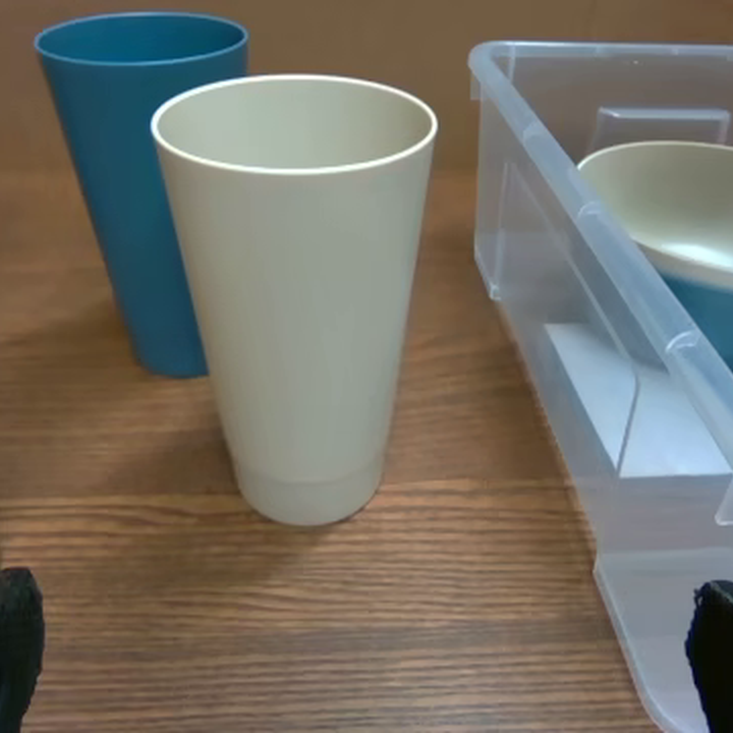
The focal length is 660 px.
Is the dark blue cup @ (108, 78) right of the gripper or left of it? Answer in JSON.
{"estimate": "left"}

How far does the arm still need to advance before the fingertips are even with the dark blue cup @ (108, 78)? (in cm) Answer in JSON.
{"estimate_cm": 21}

